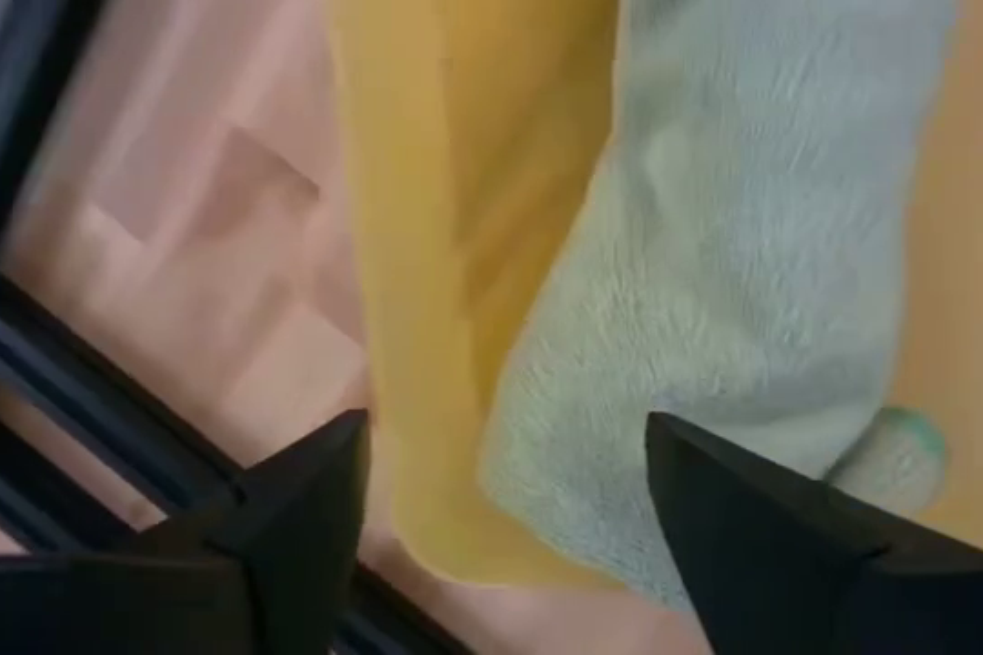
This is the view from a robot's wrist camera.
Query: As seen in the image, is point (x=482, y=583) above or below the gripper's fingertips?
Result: below
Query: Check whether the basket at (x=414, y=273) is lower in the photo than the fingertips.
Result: no
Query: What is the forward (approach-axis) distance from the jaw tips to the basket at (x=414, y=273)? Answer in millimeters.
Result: roughly 82 mm
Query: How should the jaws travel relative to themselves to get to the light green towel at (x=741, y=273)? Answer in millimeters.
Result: right by 47 mm; up by 26 mm; forward by 18 mm
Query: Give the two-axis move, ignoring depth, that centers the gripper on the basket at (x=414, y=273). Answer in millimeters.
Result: left by 23 mm; up by 10 mm
